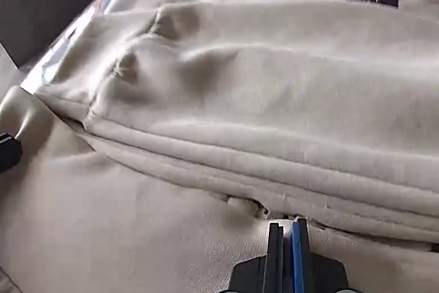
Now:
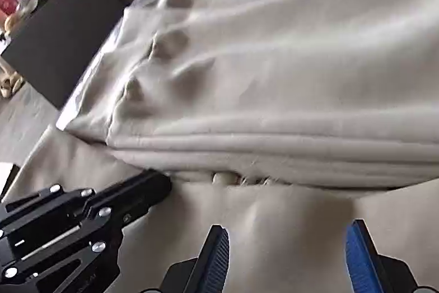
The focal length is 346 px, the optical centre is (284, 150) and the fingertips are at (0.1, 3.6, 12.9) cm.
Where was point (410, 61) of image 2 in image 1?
out of view
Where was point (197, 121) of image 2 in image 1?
[210, 123]
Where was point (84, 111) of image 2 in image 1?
[60, 78]
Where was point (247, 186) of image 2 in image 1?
[271, 220]
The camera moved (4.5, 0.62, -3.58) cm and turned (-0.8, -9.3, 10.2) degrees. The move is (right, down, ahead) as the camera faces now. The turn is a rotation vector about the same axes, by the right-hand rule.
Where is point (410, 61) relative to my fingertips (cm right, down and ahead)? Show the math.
Match in image 1: out of view, so can't triangulate
Estimated depth ≈ 18.7 cm
Right of the camera ≈ 7.3 cm
Down from the camera ≈ -5.1 cm
Offset = (right, down, depth) - fingertips = (7.3, -5.1, 18.7) - (0.1, 3.6, 12.9) = (7.2, -8.7, 5.8) cm
If I closed now, would that point be between the fingertips? no
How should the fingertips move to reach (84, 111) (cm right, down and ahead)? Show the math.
Match in image 1: (60, 78)
Lens distortion: too large to triangulate
Estimated depth ≈ 27.7 cm
Right of the camera ≈ -18.3 cm
Down from the camera ≈ -3.6 cm
Offset = (right, down, depth) - fingertips = (-18.3, -3.6, 27.7) - (0.1, 3.6, 12.9) = (-18.4, -7.2, 14.8) cm
If I closed now, would that point be between the fingertips? no
